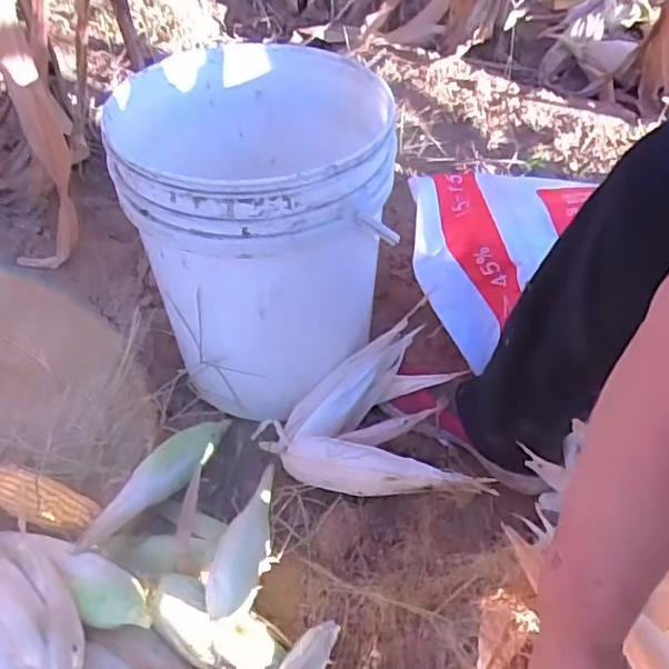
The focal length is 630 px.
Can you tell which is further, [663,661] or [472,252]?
[472,252]

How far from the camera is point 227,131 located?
830 millimetres

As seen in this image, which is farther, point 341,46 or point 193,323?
point 341,46

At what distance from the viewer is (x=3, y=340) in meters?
0.863

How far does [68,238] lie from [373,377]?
511 millimetres

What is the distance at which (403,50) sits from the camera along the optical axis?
1.419 metres

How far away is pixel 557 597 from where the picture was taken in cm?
40.6

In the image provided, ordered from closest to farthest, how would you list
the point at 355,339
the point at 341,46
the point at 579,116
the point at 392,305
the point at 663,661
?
the point at 663,661, the point at 355,339, the point at 392,305, the point at 579,116, the point at 341,46

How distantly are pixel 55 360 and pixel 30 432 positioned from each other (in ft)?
0.349

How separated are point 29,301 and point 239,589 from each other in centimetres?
53.4

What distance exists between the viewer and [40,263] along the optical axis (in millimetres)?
945

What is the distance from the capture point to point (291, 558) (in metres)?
0.712

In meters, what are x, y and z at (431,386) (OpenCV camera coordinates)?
(0.118, 0.063, 0.765)

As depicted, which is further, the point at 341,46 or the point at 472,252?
the point at 341,46

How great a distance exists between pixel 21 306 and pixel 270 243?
0.482m

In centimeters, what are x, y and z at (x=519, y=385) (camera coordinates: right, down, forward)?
(18.0, 4.9, 61.5)

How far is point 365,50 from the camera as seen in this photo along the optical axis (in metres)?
1.377

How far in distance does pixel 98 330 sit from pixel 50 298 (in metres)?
0.090

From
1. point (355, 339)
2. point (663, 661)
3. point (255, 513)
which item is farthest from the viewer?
point (355, 339)

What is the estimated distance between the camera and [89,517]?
2.374 ft

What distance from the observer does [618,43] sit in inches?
58.66

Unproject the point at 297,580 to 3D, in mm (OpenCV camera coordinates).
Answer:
(-42, 275, 705)

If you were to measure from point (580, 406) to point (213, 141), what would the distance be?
0.558 m
